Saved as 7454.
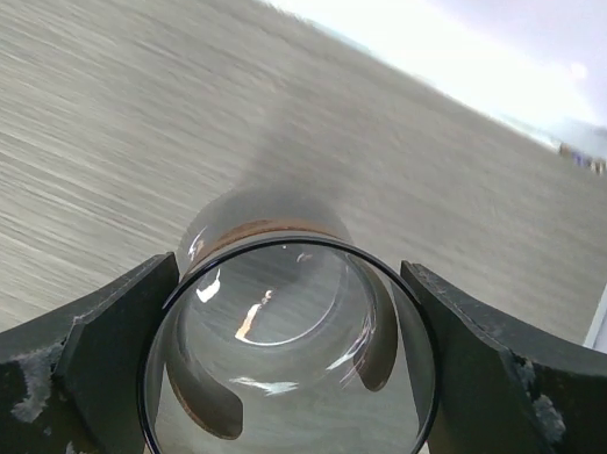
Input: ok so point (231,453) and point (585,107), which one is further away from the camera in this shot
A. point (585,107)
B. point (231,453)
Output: A
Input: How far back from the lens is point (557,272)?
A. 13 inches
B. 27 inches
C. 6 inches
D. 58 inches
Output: A
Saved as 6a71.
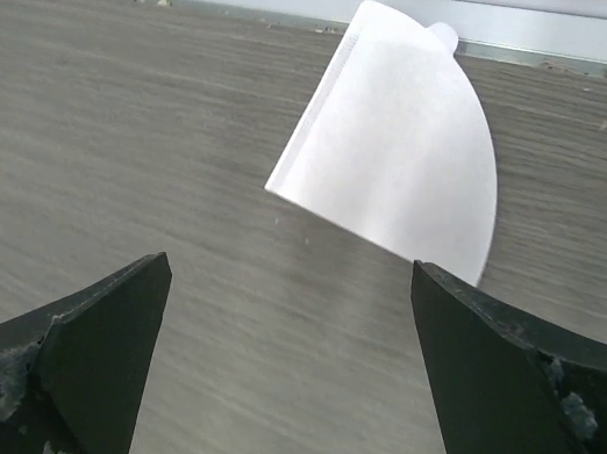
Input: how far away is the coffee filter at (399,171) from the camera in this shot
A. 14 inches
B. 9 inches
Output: B
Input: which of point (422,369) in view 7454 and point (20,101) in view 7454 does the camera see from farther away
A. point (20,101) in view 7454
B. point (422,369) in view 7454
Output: A
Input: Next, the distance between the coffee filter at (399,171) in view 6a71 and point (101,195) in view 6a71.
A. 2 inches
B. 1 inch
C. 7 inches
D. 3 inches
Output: C
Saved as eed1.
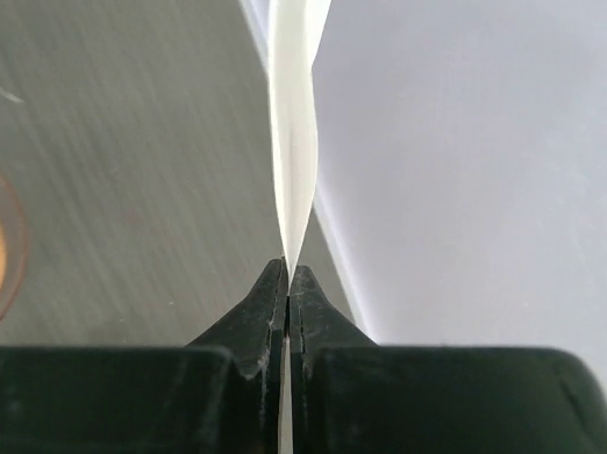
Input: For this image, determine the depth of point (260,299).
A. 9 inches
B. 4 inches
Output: B
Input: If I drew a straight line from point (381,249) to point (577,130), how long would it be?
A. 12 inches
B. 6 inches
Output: A
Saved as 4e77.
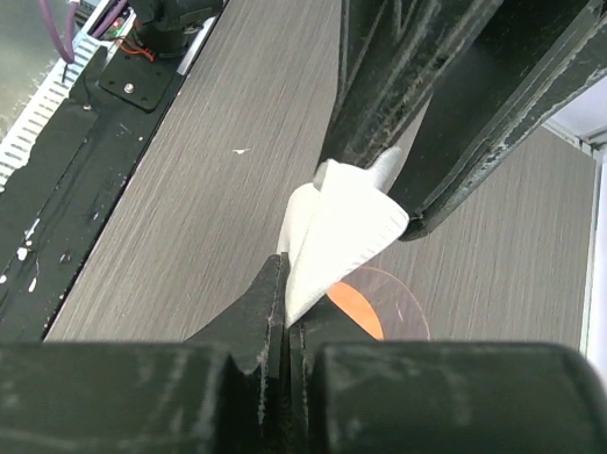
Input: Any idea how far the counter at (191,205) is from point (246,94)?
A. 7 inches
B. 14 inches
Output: A
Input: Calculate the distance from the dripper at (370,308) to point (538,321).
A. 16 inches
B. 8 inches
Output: A
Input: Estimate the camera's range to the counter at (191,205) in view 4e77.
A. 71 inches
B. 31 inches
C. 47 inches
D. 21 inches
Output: D
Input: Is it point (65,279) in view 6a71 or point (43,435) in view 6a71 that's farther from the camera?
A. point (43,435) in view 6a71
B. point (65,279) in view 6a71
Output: B
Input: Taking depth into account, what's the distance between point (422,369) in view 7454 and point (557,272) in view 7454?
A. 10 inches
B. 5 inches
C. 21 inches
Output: A
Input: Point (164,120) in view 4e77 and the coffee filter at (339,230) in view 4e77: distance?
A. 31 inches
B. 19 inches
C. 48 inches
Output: B
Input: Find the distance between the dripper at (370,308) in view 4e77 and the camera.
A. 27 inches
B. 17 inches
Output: B
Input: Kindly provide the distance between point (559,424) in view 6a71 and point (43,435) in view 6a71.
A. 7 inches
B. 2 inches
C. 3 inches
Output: C
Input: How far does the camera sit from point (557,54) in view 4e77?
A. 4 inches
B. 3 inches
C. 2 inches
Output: A
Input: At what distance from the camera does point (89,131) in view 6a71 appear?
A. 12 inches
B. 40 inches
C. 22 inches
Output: A
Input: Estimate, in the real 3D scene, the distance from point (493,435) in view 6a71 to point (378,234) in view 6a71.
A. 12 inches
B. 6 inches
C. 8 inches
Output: B
